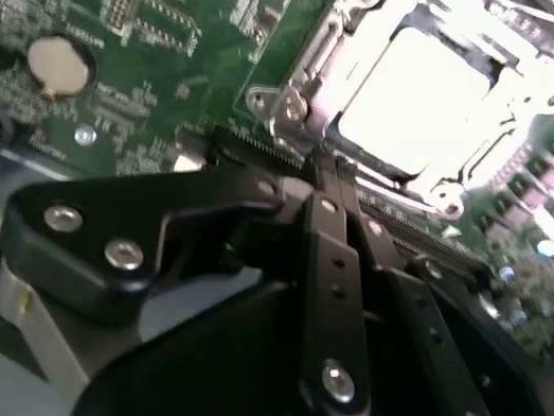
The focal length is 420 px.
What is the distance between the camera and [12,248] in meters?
0.071

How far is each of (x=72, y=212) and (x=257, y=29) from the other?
95 millimetres

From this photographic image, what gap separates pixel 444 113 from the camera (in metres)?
0.148

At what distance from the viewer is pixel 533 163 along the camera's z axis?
6.49 inches

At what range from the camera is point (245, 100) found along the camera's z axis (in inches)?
6.14

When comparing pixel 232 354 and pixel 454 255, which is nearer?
pixel 232 354

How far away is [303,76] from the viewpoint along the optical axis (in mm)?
145

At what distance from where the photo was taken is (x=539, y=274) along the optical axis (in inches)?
7.71

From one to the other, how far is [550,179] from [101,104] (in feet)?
0.581

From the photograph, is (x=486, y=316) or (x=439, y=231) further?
(x=439, y=231)

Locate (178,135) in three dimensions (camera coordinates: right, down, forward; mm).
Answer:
(-38, -28, 164)

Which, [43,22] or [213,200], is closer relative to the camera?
[213,200]

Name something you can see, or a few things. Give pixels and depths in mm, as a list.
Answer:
- cpu cover (321,48): 139 mm
- round coin battery (57,65): 146 mm

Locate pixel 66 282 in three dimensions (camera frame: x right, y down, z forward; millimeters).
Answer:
(-34, 12, 69)

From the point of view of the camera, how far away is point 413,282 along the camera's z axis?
9.8 cm

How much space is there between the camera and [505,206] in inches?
6.81

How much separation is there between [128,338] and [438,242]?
0.497 feet

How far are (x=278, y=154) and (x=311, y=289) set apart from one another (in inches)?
3.71
